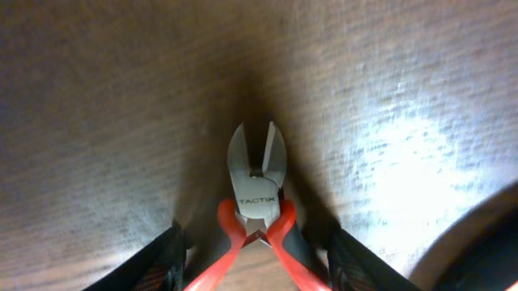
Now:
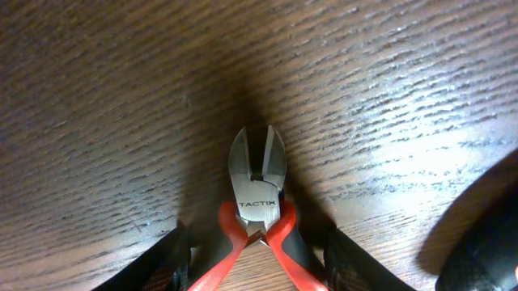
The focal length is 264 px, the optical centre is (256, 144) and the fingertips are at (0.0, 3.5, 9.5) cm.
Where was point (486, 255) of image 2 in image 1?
[468, 287]
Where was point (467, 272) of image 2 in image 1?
out of view
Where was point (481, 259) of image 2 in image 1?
[466, 289]
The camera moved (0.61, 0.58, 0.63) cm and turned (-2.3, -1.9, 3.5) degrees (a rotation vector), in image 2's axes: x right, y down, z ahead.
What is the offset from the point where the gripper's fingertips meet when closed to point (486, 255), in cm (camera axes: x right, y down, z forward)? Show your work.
Same point in image 1: (468, 287)
Lens distortion: small
Without the rotation = (468, 287) rotated by (2.3, 1.9, -3.5) degrees = (487, 264)
Parallax in y = 264 - 255 = 9 px, too small to triangulate
Depth by eye: about 8.6 cm
Right of the camera = (x - centre x) * depth / focal length = (486 - 256) * 8.6 / 264 = 7.5 cm
Down from the camera = (y - centre y) * depth / focal length = (255 - 144) * 8.6 / 264 = 3.6 cm
From the fingertips = (right, down, depth) - fingertips = (7.5, 3.6, 8.6) - (0.0, 3.5, 9.5) = (7.5, 0.1, -0.9) cm
Between the fingers? no
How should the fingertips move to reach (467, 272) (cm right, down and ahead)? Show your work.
Same point in image 1: out of view, so can't triangulate
Depth by eye: about 9.1 cm
Right of the camera = (x - centre x) * depth / focal length = (467 - 256) * 9.1 / 264 = 7.3 cm
Down from the camera = (y - centre y) * depth / focal length = (272 - 144) * 9.1 / 264 = 4.4 cm
From the fingertips = (right, down, depth) - fingertips = (7.3, 4.4, 9.1) - (0.0, 3.5, 9.5) = (7.3, 0.9, -0.4) cm
Between the fingers? no
